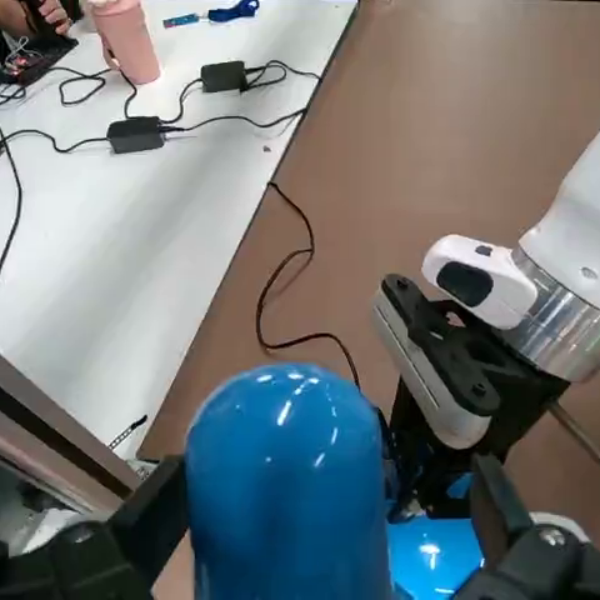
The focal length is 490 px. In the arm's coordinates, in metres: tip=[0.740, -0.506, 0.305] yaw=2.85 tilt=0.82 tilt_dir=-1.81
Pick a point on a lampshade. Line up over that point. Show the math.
Lampshade: pixel (286, 483)
Going straight down, the gripper lands at: (335, 463)
Error right in the image: about -0.005 m
Error up in the image: about -0.022 m
Image right, in the arm's axes = (cos(yaw), sin(yaw)) = (cos(2.85), sin(2.85)) = (-0.958, 0.287)
Image up, in the arm's axes = (-sin(yaw), cos(yaw)) = (-0.287, -0.958)
Move = error right * image right + error up * image up = -0.005 * (-0.958, 0.287) + (-0.022) * (-0.287, -0.958) = (0.011, 0.020) m
New position = tip + move = (0.740, -0.506) + (0.011, 0.020) = (0.751, -0.486) m
Length of the move = sqrt(0.011^2 + 0.020^2) = 0.023 m
Lined up already (within 0.02 m)? 0.023 >= 0.02, so no
